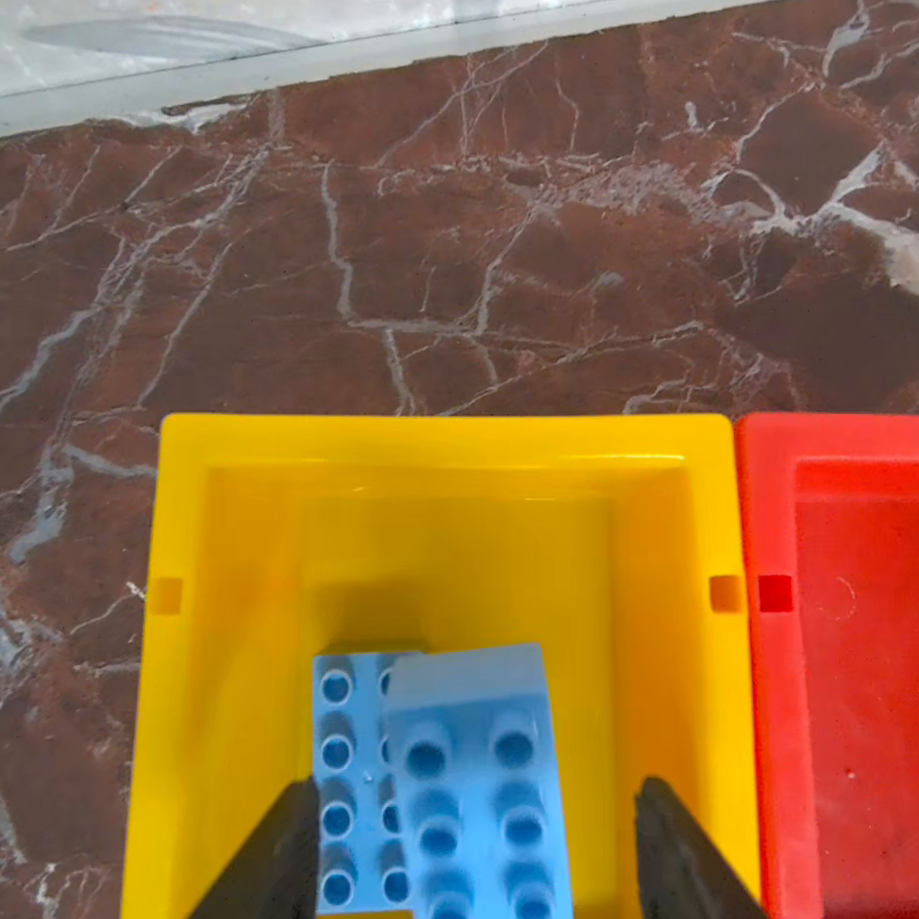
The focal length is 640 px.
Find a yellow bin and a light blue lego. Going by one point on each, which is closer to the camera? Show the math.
Yellow bin: pixel (452, 536), depth ≈ 20.3 cm
Light blue lego: pixel (471, 732), depth ≈ 12.4 cm
Compare the depths: 12.4 < 20.3
Closer to the camera: light blue lego
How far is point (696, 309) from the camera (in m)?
0.217
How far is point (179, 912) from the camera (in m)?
0.123
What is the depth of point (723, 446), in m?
0.132
